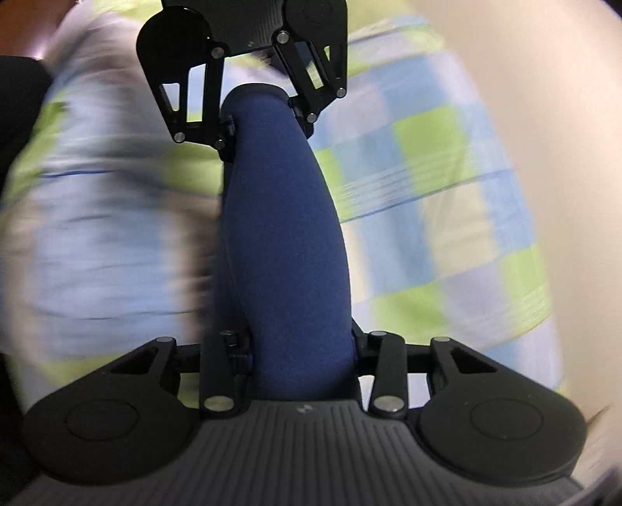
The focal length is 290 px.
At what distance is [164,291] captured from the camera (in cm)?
21.8

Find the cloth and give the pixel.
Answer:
(284, 241)

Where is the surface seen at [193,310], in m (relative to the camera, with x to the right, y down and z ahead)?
(-0.099, 0.046, 0.237)

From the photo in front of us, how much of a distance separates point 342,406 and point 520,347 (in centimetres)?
57.3

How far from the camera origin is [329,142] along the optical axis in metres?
0.587

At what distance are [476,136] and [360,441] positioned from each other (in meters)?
0.619

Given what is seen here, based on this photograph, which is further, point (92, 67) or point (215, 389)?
point (92, 67)

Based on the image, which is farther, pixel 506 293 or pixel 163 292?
pixel 506 293

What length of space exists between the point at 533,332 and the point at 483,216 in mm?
253

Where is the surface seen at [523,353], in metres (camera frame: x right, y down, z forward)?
(0.419, 0.187, 0.437)

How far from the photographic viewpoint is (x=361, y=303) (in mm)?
547

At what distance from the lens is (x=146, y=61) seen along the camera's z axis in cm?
14.7

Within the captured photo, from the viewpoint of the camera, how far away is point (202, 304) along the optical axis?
0.808 feet

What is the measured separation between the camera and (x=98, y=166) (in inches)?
7.64

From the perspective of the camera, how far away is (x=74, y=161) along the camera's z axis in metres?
0.174

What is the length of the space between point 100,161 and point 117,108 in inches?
2.98

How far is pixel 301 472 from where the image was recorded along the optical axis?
0.040 meters
